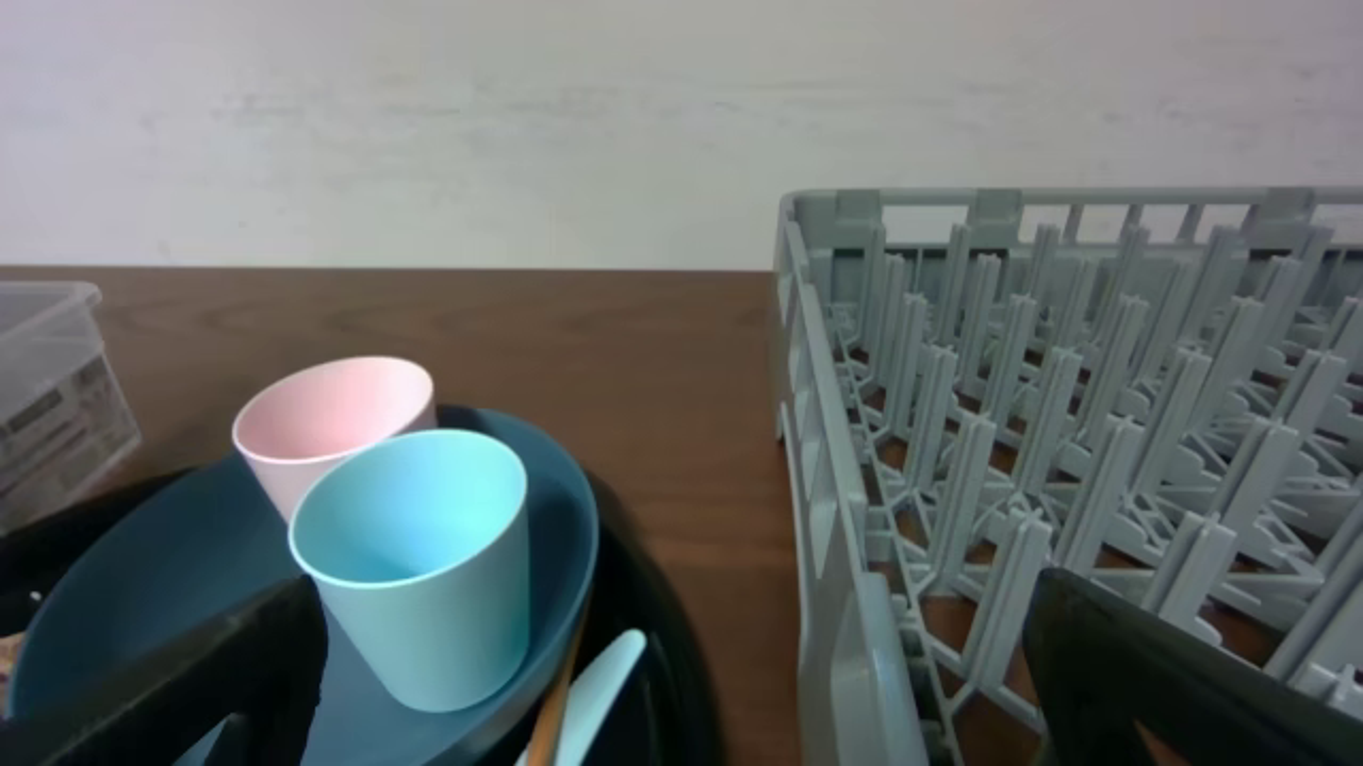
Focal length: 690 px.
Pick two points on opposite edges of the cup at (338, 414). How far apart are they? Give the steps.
Actual span ≈ 7.5 cm
Endpoints: (253, 470), (416, 365)
Apparent span = √((416 - 253)² + (470 - 365)²) = 194 px
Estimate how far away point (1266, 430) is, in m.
0.248
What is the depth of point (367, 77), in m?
0.556
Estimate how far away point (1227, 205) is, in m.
0.450
